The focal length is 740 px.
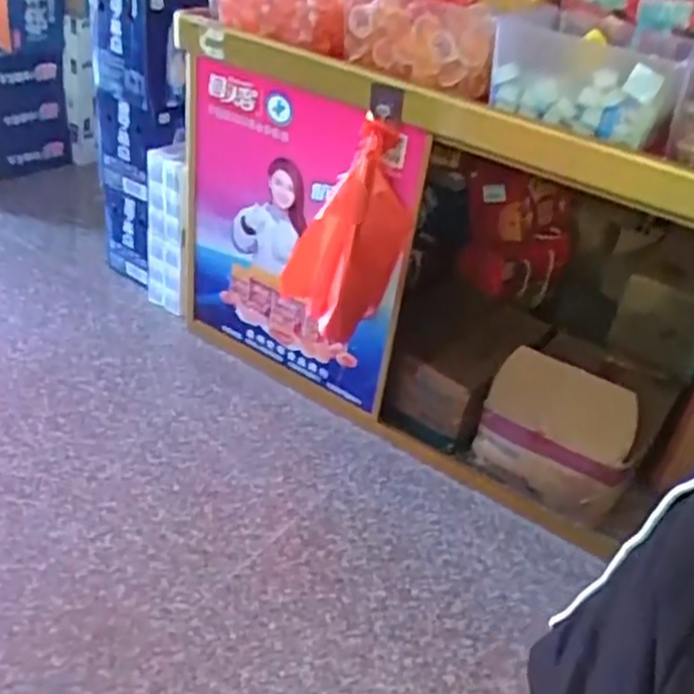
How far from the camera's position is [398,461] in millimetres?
1578

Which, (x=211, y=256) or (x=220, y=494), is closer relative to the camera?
(x=220, y=494)

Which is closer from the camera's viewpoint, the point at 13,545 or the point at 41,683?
the point at 41,683

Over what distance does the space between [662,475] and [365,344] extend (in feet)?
2.187

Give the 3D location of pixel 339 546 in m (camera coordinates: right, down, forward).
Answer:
(-0.014, 0.365, 1.356)

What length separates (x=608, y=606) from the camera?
0.924ft

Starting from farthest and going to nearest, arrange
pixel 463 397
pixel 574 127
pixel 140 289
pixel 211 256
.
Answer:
pixel 140 289 → pixel 211 256 → pixel 463 397 → pixel 574 127

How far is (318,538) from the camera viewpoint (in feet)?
4.496

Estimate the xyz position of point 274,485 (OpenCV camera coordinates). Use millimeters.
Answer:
(-145, 274, 1472)

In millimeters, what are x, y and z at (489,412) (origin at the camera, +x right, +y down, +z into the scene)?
(287, 133, 1495)

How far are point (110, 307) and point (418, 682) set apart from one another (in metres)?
1.275

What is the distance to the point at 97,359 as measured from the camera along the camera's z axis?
1.773 meters

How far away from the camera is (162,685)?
3.538 feet

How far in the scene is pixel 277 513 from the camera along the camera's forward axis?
1403 mm

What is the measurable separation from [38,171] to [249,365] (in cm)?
131.8

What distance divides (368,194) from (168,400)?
65.3 centimetres

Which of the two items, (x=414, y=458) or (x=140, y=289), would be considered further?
(x=140, y=289)

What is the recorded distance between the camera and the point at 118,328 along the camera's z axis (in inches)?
74.34

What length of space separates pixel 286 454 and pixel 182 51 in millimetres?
900

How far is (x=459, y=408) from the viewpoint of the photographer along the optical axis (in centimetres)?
154.9

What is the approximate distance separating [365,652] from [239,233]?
3.045ft

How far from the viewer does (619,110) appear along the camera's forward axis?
119.0cm

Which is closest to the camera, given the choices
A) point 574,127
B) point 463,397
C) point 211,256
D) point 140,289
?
point 574,127
